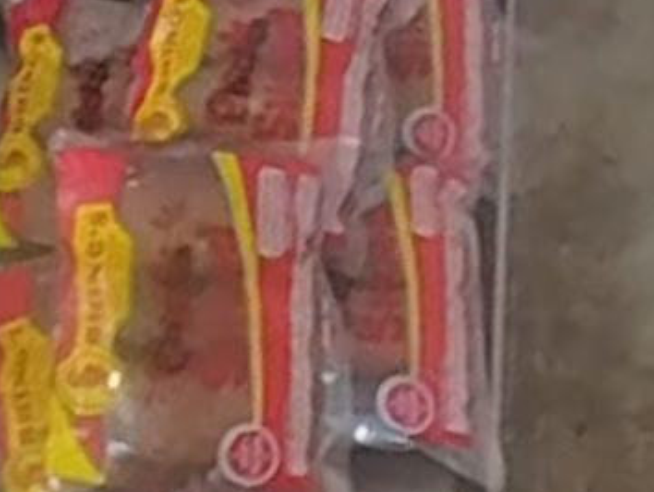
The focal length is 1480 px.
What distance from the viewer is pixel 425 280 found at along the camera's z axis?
615mm

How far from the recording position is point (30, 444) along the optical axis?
1.864 feet

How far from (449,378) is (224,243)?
4.36 inches

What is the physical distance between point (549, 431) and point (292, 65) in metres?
0.932

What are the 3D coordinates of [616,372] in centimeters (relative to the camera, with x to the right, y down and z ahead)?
(28.2, 12.2, 150.7)

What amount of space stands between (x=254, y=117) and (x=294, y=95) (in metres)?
0.023

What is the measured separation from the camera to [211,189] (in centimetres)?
56.1

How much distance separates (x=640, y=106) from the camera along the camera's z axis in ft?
5.318

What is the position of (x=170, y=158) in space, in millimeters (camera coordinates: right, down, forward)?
(-60, -34, 568)

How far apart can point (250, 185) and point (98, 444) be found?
4.40 inches

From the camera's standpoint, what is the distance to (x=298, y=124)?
0.595 metres

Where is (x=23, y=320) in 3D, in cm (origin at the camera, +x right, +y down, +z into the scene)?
(-12.2, 3.0, 59.1)

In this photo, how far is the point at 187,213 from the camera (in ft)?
1.828

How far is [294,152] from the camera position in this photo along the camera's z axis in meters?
0.582

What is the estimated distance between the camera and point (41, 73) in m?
0.635

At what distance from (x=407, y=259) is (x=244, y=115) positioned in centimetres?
8.9

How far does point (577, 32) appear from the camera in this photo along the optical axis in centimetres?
163.1
